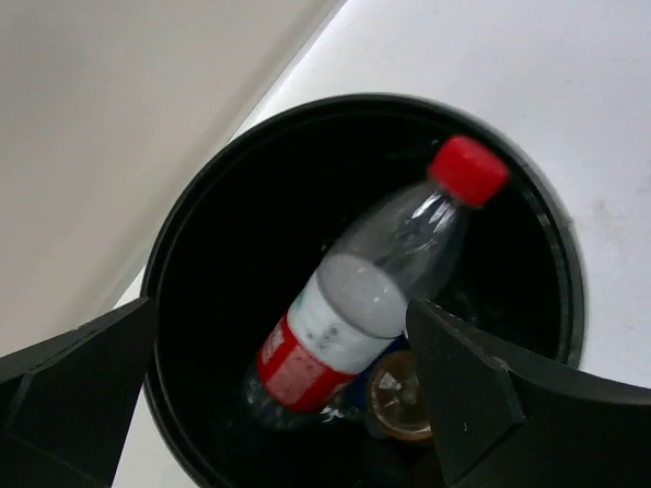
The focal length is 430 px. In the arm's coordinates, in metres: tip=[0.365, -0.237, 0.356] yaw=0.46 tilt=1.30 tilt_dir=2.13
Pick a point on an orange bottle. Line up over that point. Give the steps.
Orange bottle: at (399, 396)
Going straight down, the gripper lands at: (366, 361)
Error right in the picture ~ 0.007 m
Error up in the picture ~ -0.016 m
Picture right, in the arm's axes = (cos(yaw), sin(yaw)) = (cos(0.46), sin(0.46)) = (0.896, 0.444)
Picture up, in the arm's axes = (-sin(yaw), cos(yaw)) = (-0.444, 0.896)
Move = error right * picture right + error up * picture up = 0.007 * (0.896, 0.444) + (-0.016) * (-0.444, 0.896) = (0.013, -0.011) m
Target = tip + move = (0.365, -0.237) + (0.013, -0.011) = (0.378, -0.248) m
Distance to move = sqrt(0.013**2 + (-0.011)**2) = 0.017 m
Lined up already (within 0.02 m)? 0.017 < 0.02, so yes
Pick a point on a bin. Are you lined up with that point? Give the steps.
Bin: at (186, 245)
Going straight down, the gripper lands at: (366, 361)
Error right in the picture ~ -0.109 m
Error up in the picture ~ 0.078 m
Picture right, in the arm's axes = (cos(yaw), sin(yaw)) = (cos(0.46), sin(0.46)) = (0.896, 0.444)
Picture up, in the arm's axes = (-sin(yaw), cos(yaw)) = (-0.444, 0.896)
Move = error right * picture right + error up * picture up = -0.109 * (0.896, 0.444) + 0.078 * (-0.444, 0.896) = (-0.132, 0.021) m
Target = tip + move = (0.365, -0.237) + (-0.132, 0.021) = (0.233, -0.216) m
Distance to move = sqrt((-0.132)**2 + 0.021**2) = 0.134 m
Lined up (within 0.02 m)? 0.134 >= 0.02, so no
